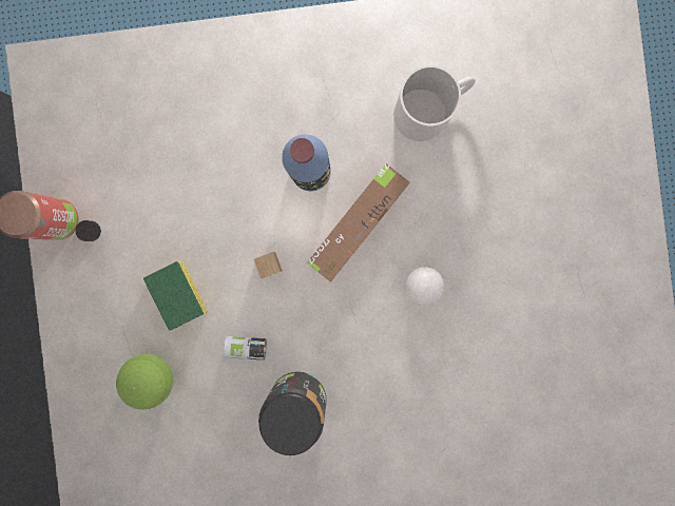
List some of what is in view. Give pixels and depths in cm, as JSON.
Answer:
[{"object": "block", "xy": [267, 265], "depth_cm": 88.7}, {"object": "box", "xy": [358, 222], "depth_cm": 87.8}, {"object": "jar", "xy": [293, 413], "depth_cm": 77.9}, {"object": "can", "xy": [36, 216], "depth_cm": 80.1}]

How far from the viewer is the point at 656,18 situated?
5.931 ft

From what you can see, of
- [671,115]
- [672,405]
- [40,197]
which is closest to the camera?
[40,197]

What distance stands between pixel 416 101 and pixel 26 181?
2.057 ft

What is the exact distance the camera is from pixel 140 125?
922 millimetres

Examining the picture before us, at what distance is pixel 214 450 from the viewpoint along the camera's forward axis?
0.920 meters

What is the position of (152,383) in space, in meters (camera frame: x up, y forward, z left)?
(-0.190, 0.850, 0.270)

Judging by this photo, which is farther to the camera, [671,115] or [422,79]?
[671,115]

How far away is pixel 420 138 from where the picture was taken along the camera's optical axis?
2.933 ft

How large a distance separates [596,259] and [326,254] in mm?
423

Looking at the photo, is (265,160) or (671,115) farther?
(671,115)

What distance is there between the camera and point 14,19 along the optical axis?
183.4 centimetres

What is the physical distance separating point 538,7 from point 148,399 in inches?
33.14

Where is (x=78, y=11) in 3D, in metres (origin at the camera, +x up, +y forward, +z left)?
(0.760, 1.832, 0.812)

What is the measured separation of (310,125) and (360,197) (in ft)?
0.476

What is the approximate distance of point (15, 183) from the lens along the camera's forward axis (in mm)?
1174

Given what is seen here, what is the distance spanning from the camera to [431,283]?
0.860 metres

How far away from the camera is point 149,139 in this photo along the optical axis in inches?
36.28
